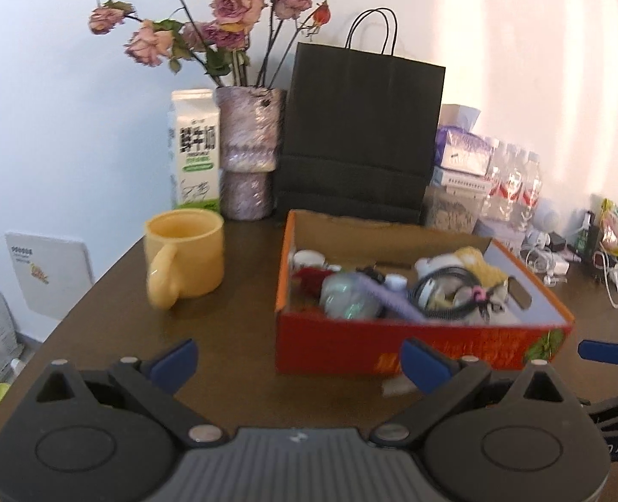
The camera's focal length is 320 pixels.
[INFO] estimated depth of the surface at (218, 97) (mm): 480
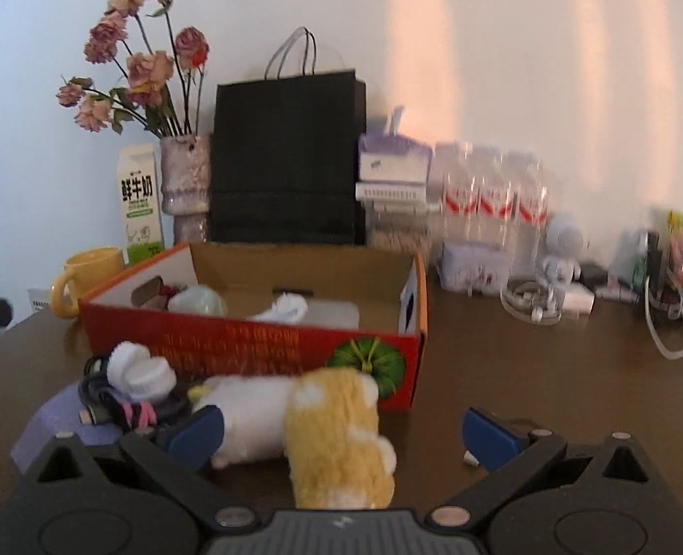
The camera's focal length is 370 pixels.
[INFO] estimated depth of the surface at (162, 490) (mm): 57
